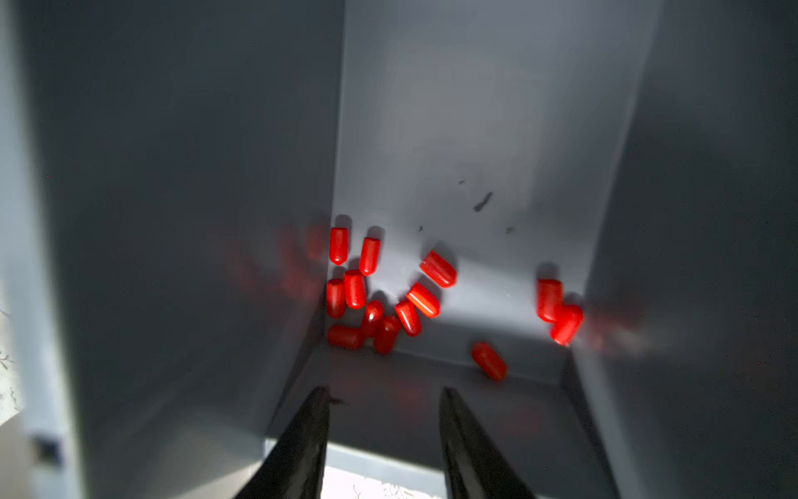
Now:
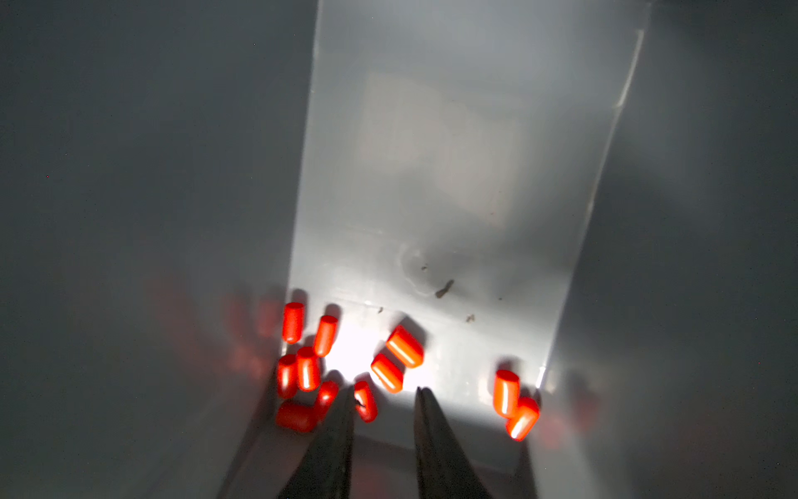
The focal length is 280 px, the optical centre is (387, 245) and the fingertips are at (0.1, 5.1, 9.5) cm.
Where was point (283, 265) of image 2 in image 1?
[326, 194]
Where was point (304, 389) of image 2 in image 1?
[353, 306]
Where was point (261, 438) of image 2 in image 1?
[314, 353]
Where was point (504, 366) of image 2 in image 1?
[546, 273]
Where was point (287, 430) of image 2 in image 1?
[337, 347]
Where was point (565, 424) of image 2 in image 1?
[611, 326]
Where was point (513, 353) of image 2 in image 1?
[554, 261]
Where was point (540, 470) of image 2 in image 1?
[586, 375]
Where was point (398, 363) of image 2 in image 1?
[434, 288]
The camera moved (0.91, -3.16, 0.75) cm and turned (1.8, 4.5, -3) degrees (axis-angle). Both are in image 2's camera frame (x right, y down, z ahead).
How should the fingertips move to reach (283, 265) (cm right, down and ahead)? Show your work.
Same point in image 1: (326, 194)
Lens distortion: small, but non-square pixels can throw off triangulation
Estimated depth ≈ 12.6 cm
Right of the camera = (x - centre x) × depth / focal length = (283 - 387) × 12.6 / 280 = -4.7 cm
Down from the camera = (y - centre y) × depth / focal length = (265 - 245) × 12.6 / 280 = 0.9 cm
Offset = (right, down, depth) - fingertips = (-4.7, 0.9, 12.6) - (0.1, 5.1, 9.5) = (-4.8, -4.2, 3.1) cm
Between the fingers? no
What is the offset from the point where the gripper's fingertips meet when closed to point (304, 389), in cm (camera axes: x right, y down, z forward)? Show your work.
Same point in image 1: (353, 306)
Lens distortion: small
Corrected for the turn = (353, 306) rotated by (-1.8, -4.5, 3) degrees = (327, 314)
Shift in y = 314 - 389 = -75 px
Pixels from centre = 314 - 245 = 69 px
Depth = (focal length × move down - pixels from centre × move ahead) / shift = (280 × (-3.16) - 69 × 0.75) / (-75) = (-884.8 - 51.75) / (-75) = -936.55 / (-75) = 12.5 cm
Right of the camera ≈ -3.7 cm
Down from the camera ≈ 6.0 cm
Offset = (right, down, depth) - fingertips = (-3.7, 6.0, 12.5) - (0.1, 5.1, 9.5) = (-3.8, 0.9, 3.0) cm
Between the fingers? no
